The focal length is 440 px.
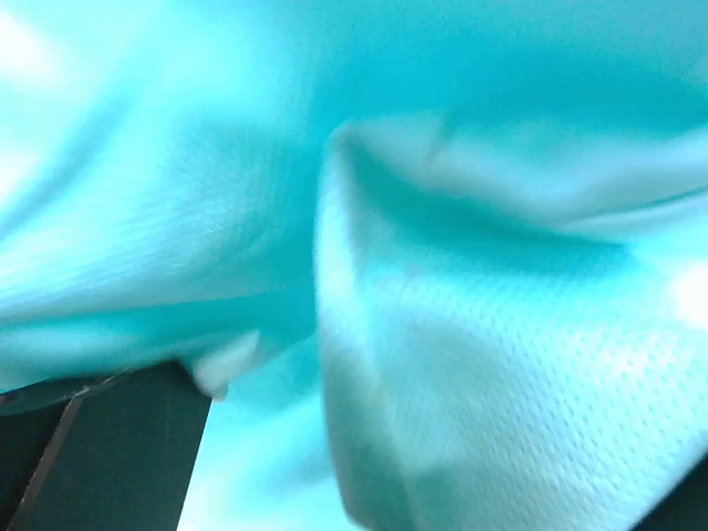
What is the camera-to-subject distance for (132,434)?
8.9 centimetres

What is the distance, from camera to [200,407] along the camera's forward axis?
0.127 m

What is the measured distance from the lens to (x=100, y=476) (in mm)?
78

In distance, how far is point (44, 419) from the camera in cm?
6.4

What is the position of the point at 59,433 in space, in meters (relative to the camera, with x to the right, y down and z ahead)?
(-0.045, 0.025, 0.067)

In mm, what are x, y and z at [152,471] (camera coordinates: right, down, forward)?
(-45, 46, 98)

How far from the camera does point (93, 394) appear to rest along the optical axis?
78mm

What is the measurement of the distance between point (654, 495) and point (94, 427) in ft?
0.282

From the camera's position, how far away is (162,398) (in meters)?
0.102

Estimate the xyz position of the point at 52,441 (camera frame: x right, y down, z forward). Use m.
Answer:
(-0.045, 0.026, 0.065)

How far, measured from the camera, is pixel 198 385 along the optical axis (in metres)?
0.125

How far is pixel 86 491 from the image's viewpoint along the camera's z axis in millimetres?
75

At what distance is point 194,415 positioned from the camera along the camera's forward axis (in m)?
0.121
